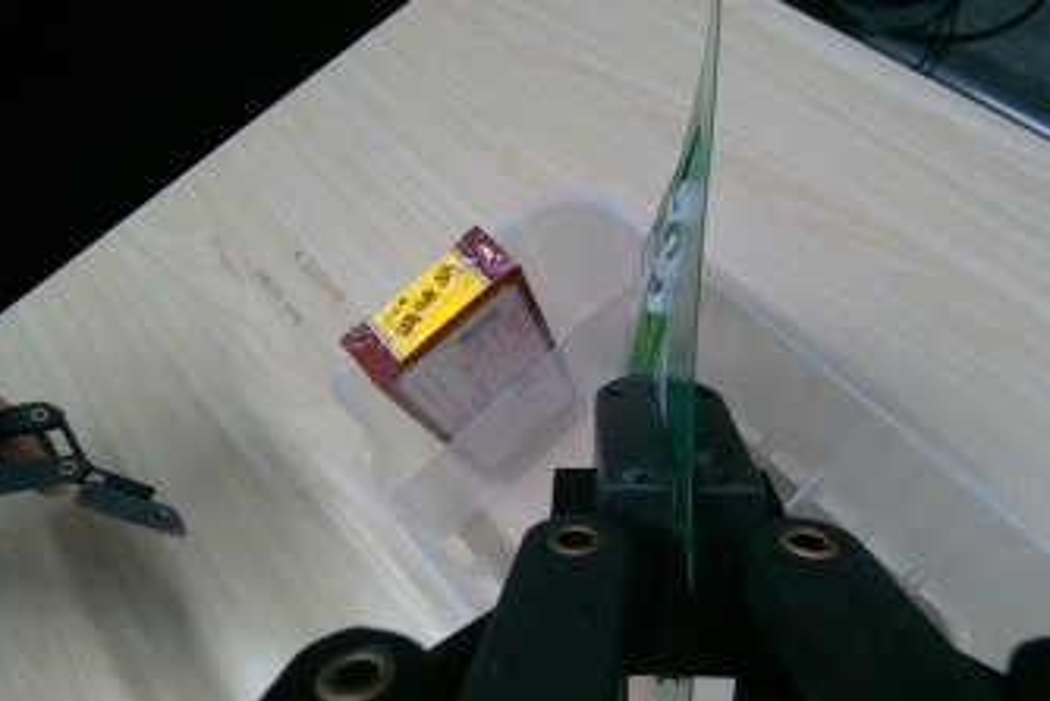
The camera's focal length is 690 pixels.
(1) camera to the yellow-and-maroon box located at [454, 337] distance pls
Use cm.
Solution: 22.0 cm
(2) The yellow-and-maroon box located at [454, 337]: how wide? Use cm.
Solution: 5.7 cm
